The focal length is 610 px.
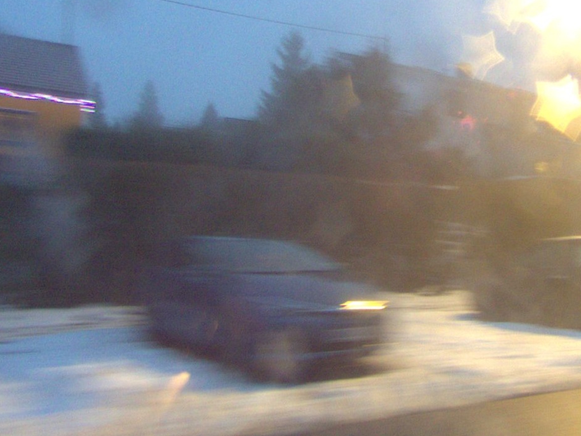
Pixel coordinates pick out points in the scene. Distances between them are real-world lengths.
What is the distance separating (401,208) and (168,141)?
15.9ft

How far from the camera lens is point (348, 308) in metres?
5.97

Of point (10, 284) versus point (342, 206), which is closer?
point (10, 284)

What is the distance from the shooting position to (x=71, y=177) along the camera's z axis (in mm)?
10023

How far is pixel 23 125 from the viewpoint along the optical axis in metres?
23.8

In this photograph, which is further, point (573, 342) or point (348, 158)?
point (348, 158)

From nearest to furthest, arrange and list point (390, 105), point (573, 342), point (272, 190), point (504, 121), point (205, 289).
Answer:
1. point (205, 289)
2. point (573, 342)
3. point (272, 190)
4. point (390, 105)
5. point (504, 121)

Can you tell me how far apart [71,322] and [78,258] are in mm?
1058

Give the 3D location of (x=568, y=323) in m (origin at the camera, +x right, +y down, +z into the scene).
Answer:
(4.27, 1.56, 8.97)

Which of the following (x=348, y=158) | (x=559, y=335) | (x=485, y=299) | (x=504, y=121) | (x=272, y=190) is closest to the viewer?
(x=559, y=335)

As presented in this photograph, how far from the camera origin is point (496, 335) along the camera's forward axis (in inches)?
314

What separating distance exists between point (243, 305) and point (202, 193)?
5.32 metres

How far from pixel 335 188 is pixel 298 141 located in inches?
60.9

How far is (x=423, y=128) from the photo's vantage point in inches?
727

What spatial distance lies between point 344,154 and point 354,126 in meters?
4.92

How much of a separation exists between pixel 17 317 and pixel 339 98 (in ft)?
38.1

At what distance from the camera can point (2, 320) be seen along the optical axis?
362 inches

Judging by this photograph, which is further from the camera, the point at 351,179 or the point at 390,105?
the point at 390,105

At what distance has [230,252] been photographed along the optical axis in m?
8.21

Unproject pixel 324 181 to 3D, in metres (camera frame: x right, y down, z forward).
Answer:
(0.68, -0.69, 12.01)

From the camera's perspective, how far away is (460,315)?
10.4 m

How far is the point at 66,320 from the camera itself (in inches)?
373

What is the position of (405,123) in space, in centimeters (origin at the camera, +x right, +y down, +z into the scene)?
(340, -267, 1784)
